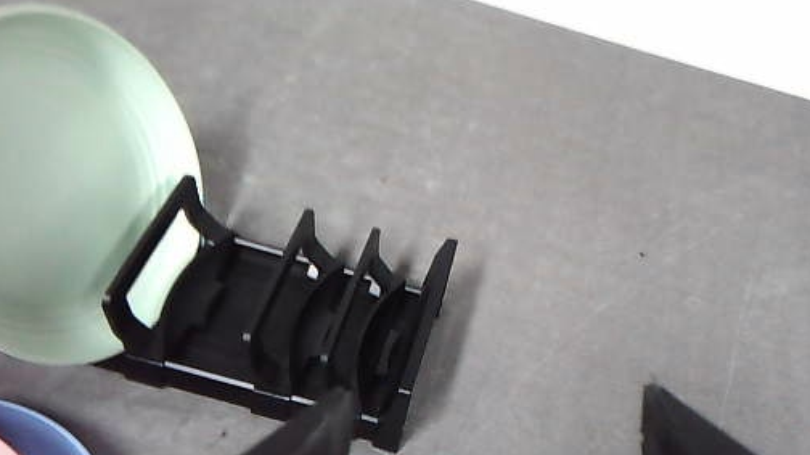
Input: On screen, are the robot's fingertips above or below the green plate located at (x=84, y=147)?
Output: below
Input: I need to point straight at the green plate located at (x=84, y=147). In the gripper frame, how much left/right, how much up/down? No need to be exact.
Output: left by 252 millimeters, down by 38 millimeters
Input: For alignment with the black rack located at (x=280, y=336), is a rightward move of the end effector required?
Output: no
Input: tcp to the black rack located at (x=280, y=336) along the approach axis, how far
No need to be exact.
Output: about 307 millimeters
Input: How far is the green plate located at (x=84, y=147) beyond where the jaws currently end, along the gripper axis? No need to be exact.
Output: about 333 millimeters
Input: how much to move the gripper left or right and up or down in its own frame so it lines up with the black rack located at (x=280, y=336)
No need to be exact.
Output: left by 138 millimeters, down by 156 millimeters
